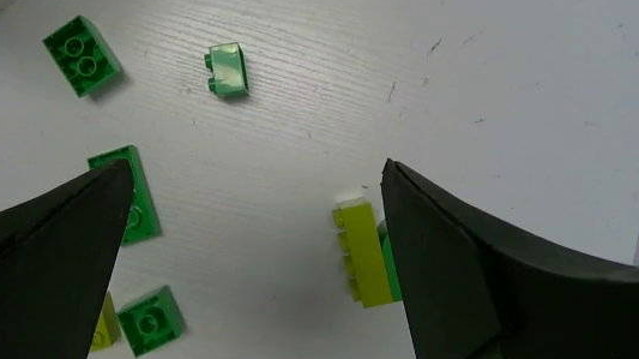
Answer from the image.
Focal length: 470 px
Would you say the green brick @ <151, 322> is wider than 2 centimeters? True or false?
true
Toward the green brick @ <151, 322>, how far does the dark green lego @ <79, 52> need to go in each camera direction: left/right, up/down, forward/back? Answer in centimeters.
5.5 centimeters right, 18.0 centimeters down, 1.8 centimeters back
